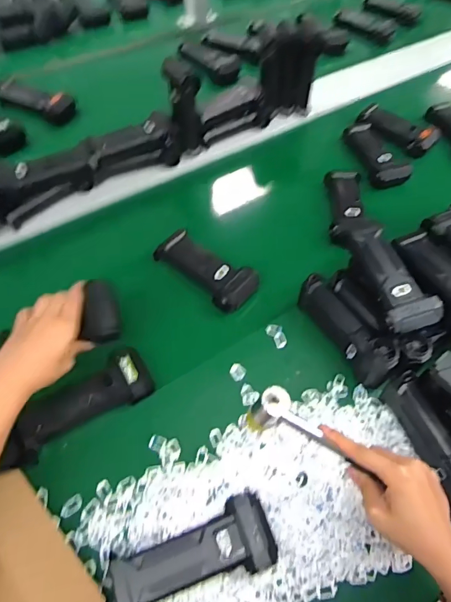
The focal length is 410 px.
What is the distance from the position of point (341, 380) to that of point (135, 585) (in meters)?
0.317

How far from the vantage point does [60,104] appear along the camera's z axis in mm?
840

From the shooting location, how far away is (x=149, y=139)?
0.715m

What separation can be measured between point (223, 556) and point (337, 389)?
0.233 m

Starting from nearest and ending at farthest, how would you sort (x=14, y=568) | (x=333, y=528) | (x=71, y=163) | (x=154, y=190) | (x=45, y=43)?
(x=14, y=568) < (x=333, y=528) < (x=71, y=163) < (x=154, y=190) < (x=45, y=43)

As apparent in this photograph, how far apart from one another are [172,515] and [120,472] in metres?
0.076

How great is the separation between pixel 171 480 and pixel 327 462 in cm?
17.7

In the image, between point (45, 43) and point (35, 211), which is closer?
point (35, 211)

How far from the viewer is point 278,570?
0.412 metres

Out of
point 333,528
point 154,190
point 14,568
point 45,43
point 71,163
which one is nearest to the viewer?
point 14,568

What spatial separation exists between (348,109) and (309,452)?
2.351 feet

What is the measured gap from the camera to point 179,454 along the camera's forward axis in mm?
475

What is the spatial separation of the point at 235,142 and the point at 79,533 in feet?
2.303

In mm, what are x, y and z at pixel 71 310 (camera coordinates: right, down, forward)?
(-169, 11, 464)

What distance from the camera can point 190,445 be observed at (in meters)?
0.481

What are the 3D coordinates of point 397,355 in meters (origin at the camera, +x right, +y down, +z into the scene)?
(0.203, 0.064, 0.475)

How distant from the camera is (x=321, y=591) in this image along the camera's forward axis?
40.2cm

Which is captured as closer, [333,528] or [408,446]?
[333,528]

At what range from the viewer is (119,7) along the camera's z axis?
1.060m

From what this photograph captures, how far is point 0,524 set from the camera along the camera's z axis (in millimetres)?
393

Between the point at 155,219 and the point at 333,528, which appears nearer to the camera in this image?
the point at 333,528

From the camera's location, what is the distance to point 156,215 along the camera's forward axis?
2.792 feet

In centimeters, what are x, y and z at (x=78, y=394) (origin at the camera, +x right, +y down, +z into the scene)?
(-20.2, 12.8, 57.5)
